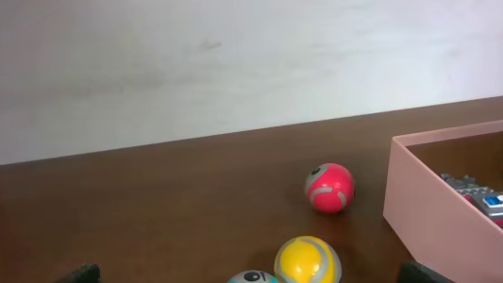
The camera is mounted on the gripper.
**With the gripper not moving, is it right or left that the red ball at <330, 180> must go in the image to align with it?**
left

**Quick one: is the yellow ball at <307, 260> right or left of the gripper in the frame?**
right

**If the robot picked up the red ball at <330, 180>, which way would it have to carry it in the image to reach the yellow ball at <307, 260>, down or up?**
down

